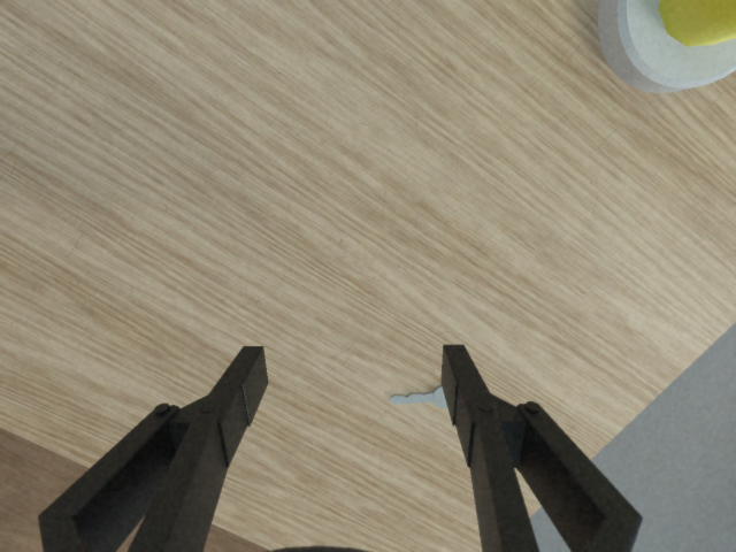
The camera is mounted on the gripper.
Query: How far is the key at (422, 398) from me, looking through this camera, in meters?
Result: 0.284
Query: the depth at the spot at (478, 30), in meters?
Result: 0.213
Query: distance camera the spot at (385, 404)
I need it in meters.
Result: 0.289
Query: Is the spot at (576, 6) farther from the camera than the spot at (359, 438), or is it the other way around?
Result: spot at (359, 438)
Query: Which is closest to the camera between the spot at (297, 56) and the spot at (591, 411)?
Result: spot at (297, 56)
